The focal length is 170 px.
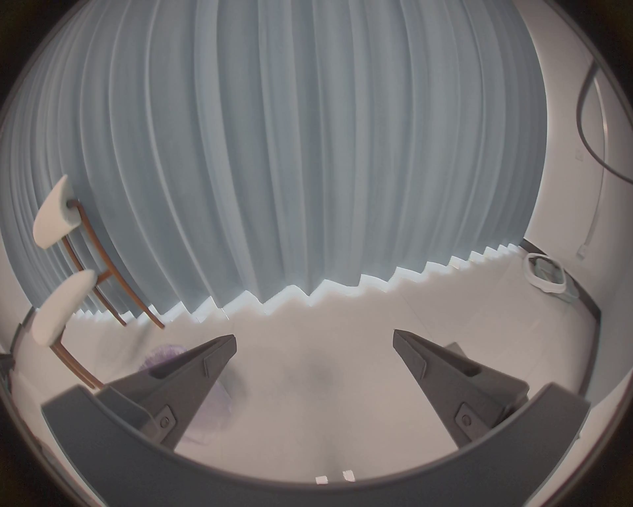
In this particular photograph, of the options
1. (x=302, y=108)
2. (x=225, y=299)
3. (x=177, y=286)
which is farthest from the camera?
(x=225, y=299)

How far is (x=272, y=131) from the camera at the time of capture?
17.83 inches

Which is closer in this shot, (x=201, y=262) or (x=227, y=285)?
(x=201, y=262)

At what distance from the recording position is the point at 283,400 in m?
0.426

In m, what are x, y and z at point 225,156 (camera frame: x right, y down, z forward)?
(-0.250, -0.270, 0.398)

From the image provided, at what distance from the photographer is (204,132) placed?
1.313ft

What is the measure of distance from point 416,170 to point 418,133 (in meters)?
0.129

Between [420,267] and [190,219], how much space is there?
3.435 feet

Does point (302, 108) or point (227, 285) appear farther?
point (227, 285)

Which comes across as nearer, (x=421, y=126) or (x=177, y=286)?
(x=421, y=126)

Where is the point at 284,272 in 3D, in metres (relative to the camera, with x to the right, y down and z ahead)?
(-0.142, 0.086, 0.766)

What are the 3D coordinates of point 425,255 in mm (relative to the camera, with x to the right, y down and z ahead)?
(552, 9, 760)

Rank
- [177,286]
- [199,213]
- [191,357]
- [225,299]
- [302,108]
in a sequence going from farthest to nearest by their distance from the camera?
1. [225,299]
2. [177,286]
3. [199,213]
4. [302,108]
5. [191,357]

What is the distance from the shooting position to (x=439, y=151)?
1.549 feet

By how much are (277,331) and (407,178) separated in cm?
76.4

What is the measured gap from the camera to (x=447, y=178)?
1.735 ft

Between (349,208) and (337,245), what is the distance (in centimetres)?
16.7

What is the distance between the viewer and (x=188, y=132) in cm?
37.9

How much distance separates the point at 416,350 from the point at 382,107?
620 millimetres

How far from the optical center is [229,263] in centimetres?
68.1

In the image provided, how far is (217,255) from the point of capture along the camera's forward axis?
62.4 cm

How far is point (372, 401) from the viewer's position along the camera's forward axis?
0.400m

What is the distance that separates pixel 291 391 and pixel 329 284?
1.682ft
